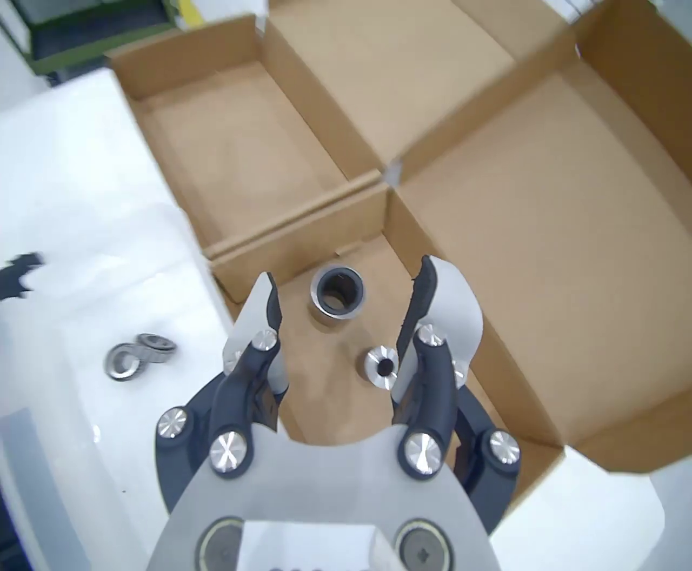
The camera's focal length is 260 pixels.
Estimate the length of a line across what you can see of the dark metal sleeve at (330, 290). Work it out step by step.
True size ≈ 4.9 cm
Edges: (310, 288), (364, 295)
Size in pixels = √((364 − 310)² + (295 − 288)²) = 54 px
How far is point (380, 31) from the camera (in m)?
0.306
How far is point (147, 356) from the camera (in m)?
0.234
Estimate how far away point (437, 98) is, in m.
0.285
